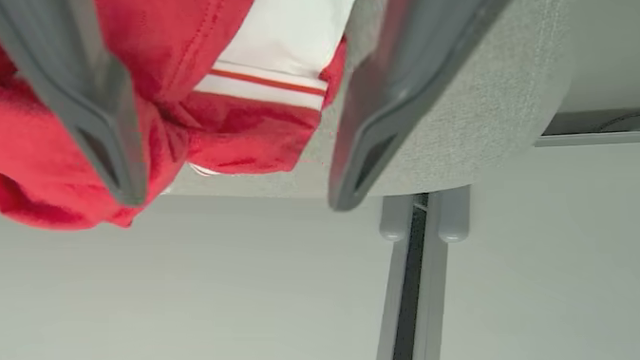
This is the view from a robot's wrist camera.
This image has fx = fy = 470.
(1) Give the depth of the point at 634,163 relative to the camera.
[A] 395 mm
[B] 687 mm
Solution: [B] 687 mm
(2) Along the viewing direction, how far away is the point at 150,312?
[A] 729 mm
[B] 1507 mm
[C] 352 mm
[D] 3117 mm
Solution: [A] 729 mm
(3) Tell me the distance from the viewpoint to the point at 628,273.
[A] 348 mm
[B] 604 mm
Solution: [B] 604 mm
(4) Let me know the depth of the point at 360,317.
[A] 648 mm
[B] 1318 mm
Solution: [A] 648 mm
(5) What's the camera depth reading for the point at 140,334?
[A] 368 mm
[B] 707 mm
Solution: [B] 707 mm
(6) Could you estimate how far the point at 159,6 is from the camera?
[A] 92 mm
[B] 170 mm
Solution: [B] 170 mm
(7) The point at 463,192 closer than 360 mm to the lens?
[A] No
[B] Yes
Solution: [A] No
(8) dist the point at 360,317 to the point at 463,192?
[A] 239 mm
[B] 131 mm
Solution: [A] 239 mm
